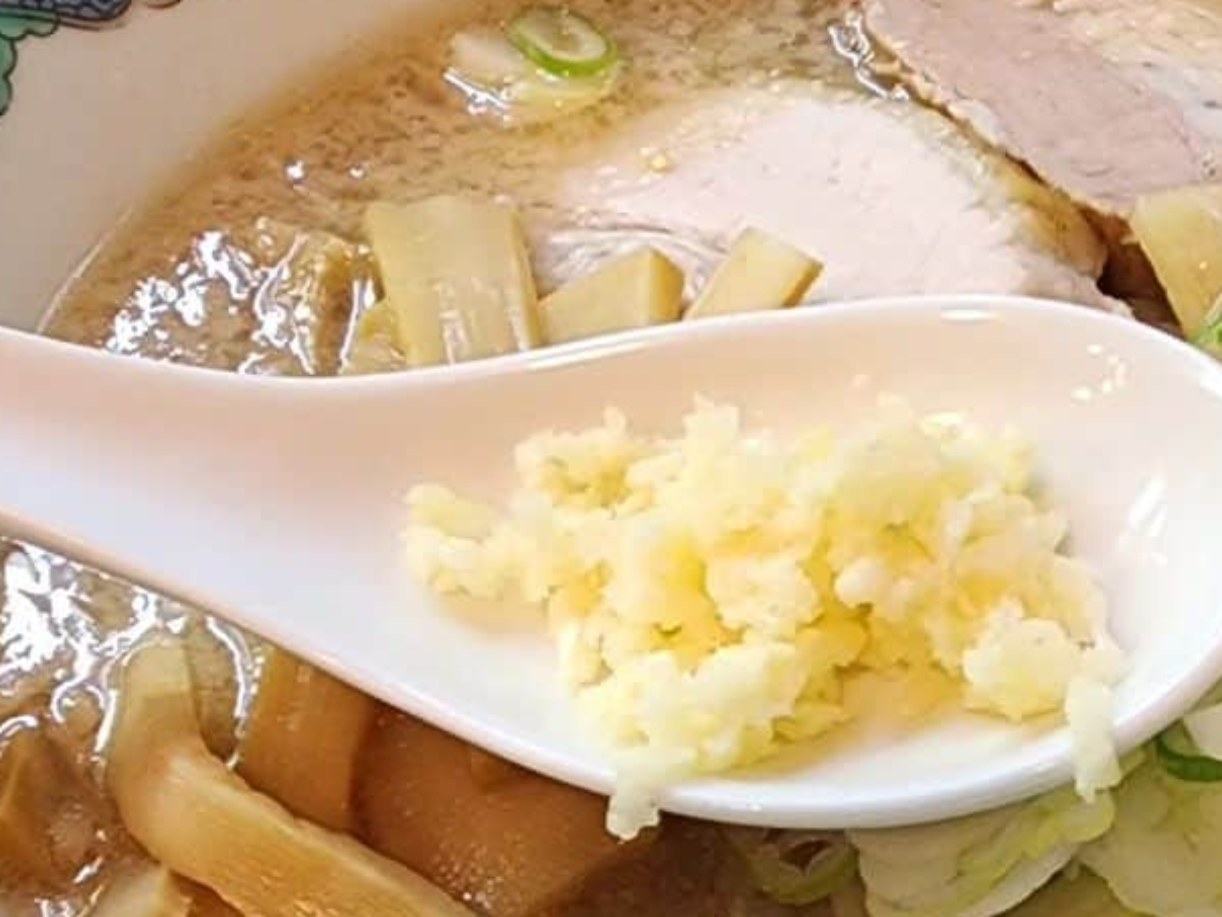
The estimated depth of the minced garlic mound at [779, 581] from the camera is 0.245 metres.
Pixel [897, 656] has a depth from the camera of 0.255 metres.
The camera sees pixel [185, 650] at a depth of 0.280 metres.
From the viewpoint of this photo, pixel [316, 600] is 0.263 metres away.
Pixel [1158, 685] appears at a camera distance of 0.254 metres.
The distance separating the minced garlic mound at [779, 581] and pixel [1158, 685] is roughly 0.032 metres.
